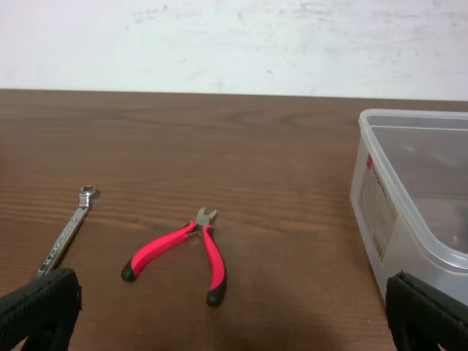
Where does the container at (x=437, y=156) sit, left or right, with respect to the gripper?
right
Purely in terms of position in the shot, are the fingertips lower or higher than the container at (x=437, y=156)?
lower
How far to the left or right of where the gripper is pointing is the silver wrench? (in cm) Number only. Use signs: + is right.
-15.7
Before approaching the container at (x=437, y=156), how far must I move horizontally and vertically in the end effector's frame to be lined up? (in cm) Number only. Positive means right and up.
20.8, -5.2
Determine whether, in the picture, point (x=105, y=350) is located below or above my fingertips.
below
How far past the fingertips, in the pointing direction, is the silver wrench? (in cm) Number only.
22.9
